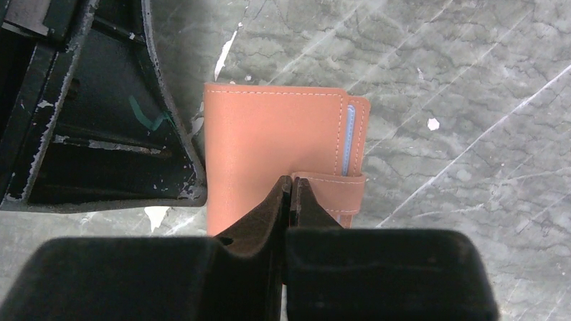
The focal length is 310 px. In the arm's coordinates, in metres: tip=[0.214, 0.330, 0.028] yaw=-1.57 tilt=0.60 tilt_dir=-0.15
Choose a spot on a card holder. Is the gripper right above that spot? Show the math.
Card holder: at (282, 130)
Going straight down, the gripper lands at: (292, 176)
Offset right in the image ≈ -0.005 m
Offset up in the image ≈ 0.024 m
Image right, in the arm's axes = (cos(yaw), sin(yaw)) = (cos(-1.57), sin(-1.57)) = (0.001, -1.000)
Image up, in the arm's axes = (-sin(yaw), cos(yaw)) = (1.000, 0.001)
Move = offset right × image right + offset up × image up = -0.005 × (0.001, -1.000) + 0.024 × (1.000, 0.001) = (0.024, 0.005) m
New position = tip + move = (0.214, 0.330) + (0.024, 0.005) = (0.238, 0.335) m
Length of the move = √(0.024² + 0.005²) = 0.025 m
Lined up (within 0.02 m)? 0.025 ≥ 0.02, so no
